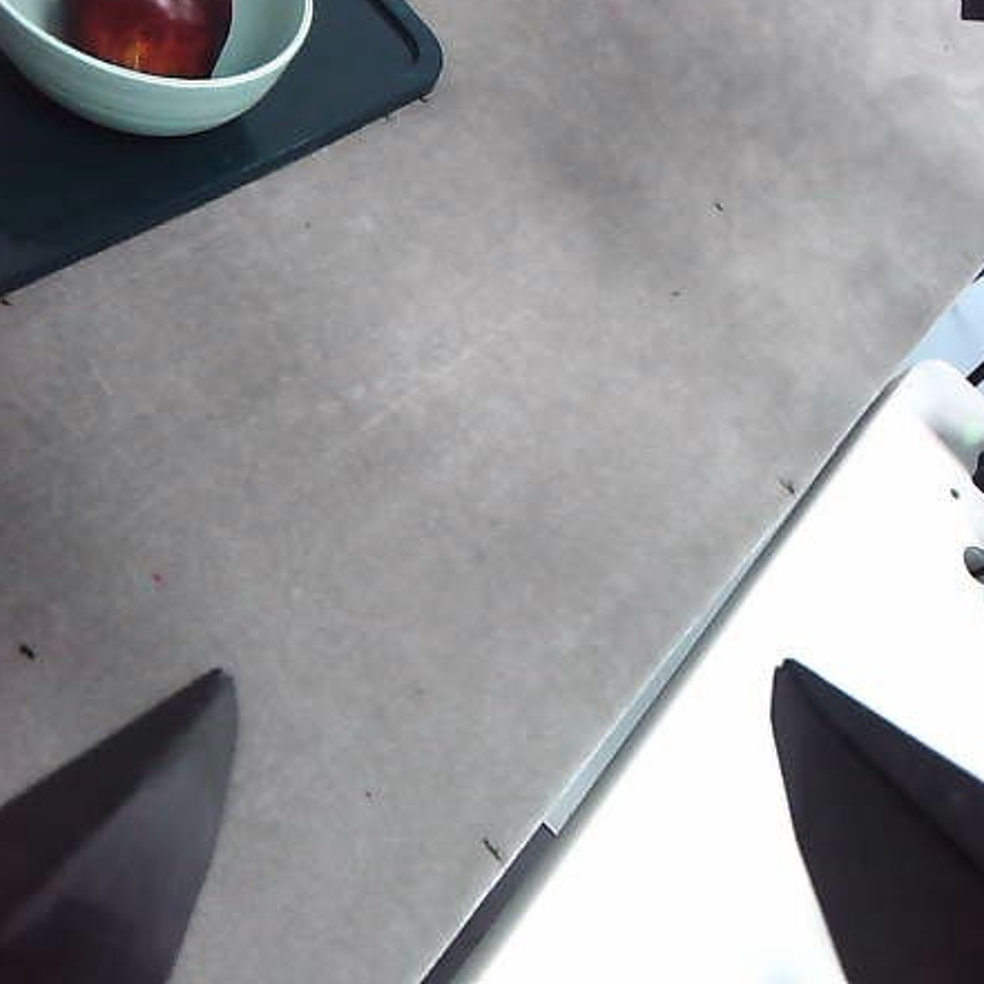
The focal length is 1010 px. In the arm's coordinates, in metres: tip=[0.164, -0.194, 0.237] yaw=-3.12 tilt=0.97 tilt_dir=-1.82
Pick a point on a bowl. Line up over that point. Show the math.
Bowl: at (255, 36)
Where the gripper would land: (236, 928)
Error right in the image ≈ -0.045 m
Error up in the image ≈ 0.316 m
Image right, in the arm's axes = (cos(yaw), sin(yaw)) = (cos(-3.12), sin(-3.12)) = (-1.000, -0.022)
Image up, in the arm's axes = (-sin(yaw), cos(yaw)) = (0.022, -1.000)
Move = error right × image right + error up × image up = -0.045 × (-1.000, -0.022) + 0.316 × (0.022, -1.000) = (0.052, -0.315) m
New position = tip + move = (0.164, -0.194) + (0.052, -0.315) = (0.216, -0.509) m
Distance to move = √(0.052² + (-0.315)²) = 0.319 m
Lined up to begin with (within 0.02 m)? 0.319 ≥ 0.02, so no
